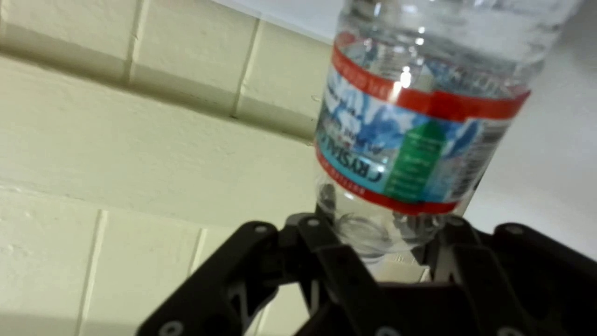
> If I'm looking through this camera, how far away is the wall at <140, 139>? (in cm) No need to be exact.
26 cm or so.
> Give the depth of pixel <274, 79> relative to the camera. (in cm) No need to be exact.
It's roughly 28 cm from the lens.
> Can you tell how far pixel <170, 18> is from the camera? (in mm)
Depth: 250 mm.
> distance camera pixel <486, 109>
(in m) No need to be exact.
Around 0.10 m.
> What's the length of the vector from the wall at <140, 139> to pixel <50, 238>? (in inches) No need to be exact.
Approximately 5 in.
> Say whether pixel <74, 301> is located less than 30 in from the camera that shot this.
Yes
